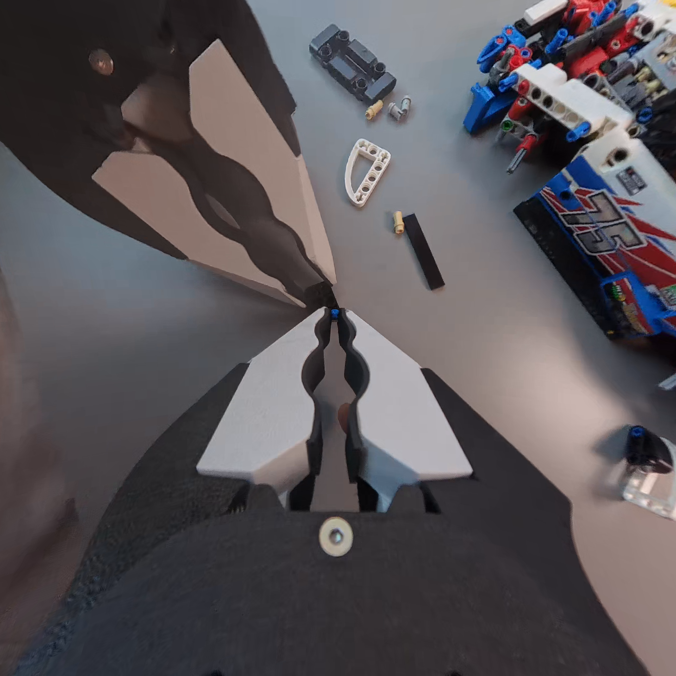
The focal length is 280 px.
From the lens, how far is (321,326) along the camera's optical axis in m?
0.119

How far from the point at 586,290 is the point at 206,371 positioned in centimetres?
22.5

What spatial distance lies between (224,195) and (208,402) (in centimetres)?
14.5

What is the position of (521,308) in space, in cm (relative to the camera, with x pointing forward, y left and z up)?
(16.9, -10.9, 1.7)

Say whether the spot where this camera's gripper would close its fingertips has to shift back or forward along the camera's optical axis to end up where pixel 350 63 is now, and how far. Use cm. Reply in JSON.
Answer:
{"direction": "forward", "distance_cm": 3.2}

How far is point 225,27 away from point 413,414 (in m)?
0.134

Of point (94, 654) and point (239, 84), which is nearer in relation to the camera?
point (94, 654)

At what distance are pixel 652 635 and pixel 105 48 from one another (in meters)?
0.345

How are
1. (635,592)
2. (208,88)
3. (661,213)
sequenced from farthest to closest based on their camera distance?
(635,592), (661,213), (208,88)

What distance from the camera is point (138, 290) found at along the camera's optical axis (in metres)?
0.168

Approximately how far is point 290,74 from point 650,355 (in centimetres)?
28.2

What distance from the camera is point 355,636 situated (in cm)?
3.9

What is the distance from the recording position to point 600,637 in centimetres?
4.2

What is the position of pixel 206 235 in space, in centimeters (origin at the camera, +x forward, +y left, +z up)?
(12.3, 5.7, 4.5)

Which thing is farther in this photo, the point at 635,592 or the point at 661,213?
the point at 635,592

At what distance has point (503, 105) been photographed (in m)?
0.175

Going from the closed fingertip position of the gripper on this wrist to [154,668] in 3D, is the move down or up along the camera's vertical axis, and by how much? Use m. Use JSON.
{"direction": "down", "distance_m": 0.057}

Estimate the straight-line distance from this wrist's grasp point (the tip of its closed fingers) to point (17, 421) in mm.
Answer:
190

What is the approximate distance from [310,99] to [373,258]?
11.4 cm

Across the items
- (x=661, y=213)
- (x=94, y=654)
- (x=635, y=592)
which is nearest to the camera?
(x=94, y=654)

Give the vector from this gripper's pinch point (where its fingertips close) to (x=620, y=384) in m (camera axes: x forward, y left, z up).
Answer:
(0.011, -0.163, -0.041)

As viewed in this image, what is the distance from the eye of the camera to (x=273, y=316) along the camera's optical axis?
167 millimetres

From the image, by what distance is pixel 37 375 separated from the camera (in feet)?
0.532

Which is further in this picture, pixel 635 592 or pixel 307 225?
pixel 635 592

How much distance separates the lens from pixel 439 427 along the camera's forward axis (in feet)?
0.243

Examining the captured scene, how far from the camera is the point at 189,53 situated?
0.092m

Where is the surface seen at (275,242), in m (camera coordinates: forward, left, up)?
(0.172, 0.038, 0.058)
